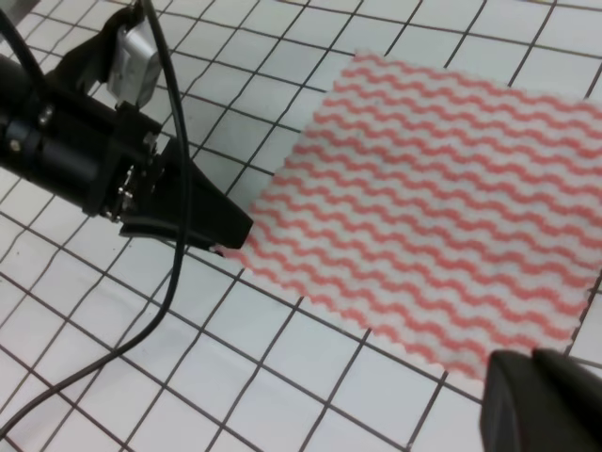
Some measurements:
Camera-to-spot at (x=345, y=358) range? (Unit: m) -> 0.320
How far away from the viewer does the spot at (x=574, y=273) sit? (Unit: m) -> 0.305
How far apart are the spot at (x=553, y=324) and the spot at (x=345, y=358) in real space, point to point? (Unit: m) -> 0.109
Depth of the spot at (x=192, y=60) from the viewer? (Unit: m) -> 0.493
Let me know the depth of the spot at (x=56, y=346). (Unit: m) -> 0.386
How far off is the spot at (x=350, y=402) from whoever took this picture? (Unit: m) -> 0.307
